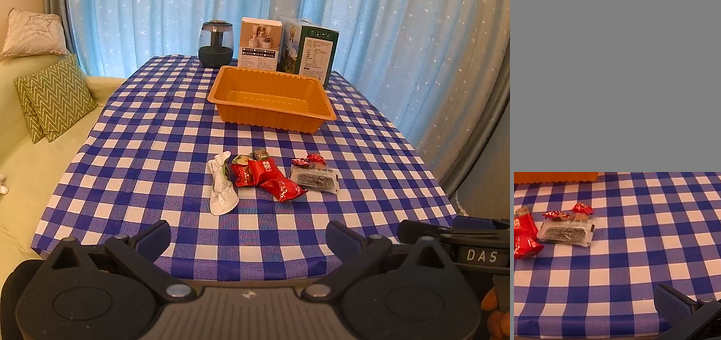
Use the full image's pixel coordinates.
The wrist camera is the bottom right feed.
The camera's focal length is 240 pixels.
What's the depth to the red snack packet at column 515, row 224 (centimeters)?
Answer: approx. 36.6 cm
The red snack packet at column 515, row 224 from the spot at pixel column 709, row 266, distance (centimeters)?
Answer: approx. 30.9 cm
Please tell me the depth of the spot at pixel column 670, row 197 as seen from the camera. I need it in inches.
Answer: approx. 17.3 in
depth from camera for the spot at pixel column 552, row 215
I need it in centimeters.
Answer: approx. 37.4 cm
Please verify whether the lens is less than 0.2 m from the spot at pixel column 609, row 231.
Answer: nope
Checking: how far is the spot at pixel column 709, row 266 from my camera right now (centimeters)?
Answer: approx. 33.5 cm
